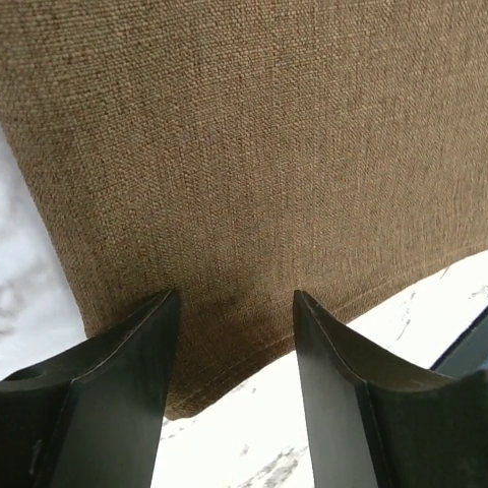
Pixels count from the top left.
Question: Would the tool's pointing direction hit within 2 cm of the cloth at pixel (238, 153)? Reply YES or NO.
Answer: NO

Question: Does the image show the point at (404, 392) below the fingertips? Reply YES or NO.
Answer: YES.

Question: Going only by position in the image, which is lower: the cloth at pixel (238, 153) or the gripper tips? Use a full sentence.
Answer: In the image, the gripper tips appear lower than the cloth at pixel (238, 153).

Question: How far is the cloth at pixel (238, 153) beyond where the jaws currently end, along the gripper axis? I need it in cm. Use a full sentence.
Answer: The forward distance from the fingertips along the gripper's axis to the cloth at pixel (238, 153) is 2.9 cm.

